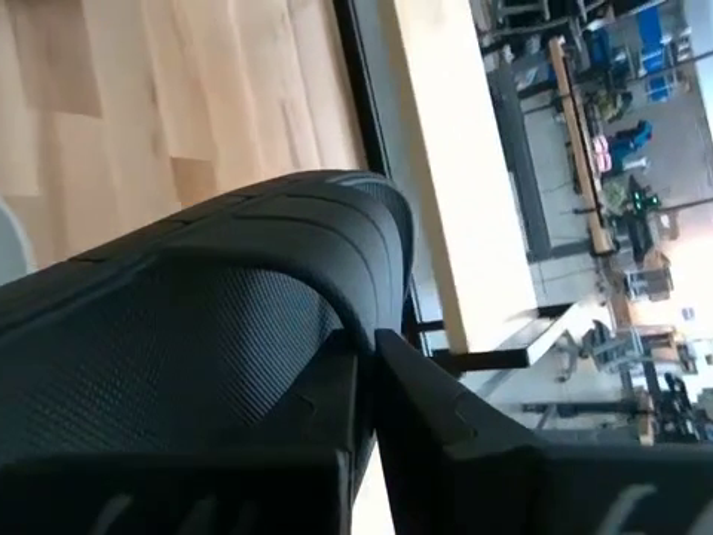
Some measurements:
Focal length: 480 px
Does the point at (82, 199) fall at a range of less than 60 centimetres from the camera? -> Yep.
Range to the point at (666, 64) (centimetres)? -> 353.7 centimetres.
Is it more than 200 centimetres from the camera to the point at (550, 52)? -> Yep.
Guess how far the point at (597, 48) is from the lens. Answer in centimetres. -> 302.6 centimetres.
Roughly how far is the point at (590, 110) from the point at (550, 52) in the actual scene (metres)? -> 0.417 metres.
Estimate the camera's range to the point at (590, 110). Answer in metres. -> 2.949 metres.
